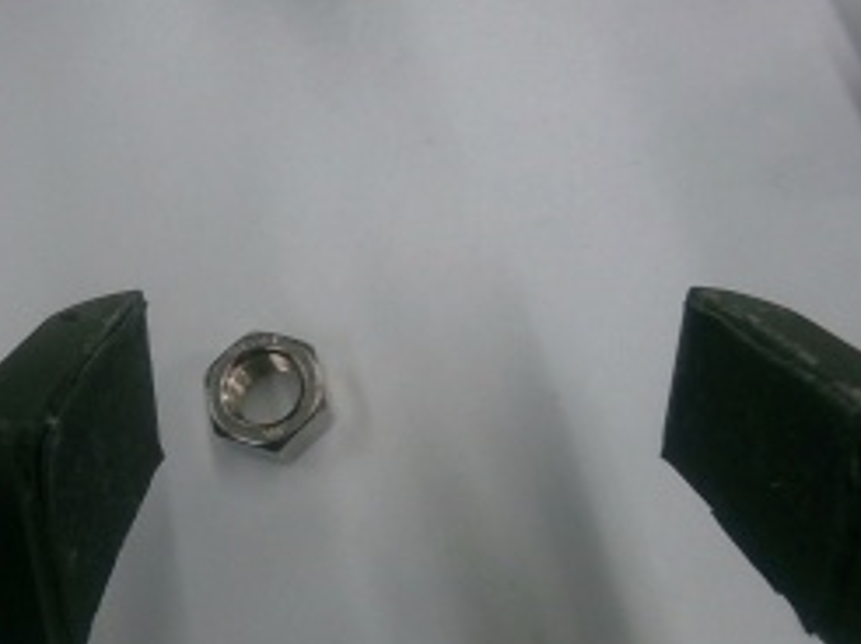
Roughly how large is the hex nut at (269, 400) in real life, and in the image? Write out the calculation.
Physical size ≈ 2.2 cm
Edge pixels: (269, 334), (269, 456)
Size in the image = 456 - 334 = 122 px
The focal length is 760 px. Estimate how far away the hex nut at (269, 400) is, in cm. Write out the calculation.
Depth = focal length · physical size / size in the image = 760 · 2.2 / 122 = 13.7 cm
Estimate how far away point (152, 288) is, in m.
0.15
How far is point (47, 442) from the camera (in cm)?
7.1
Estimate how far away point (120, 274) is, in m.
0.16
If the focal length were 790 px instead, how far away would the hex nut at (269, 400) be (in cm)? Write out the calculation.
Depth = focal length · physical size / size in the image = 790 · 2.2 / 122 = 14.2 cm
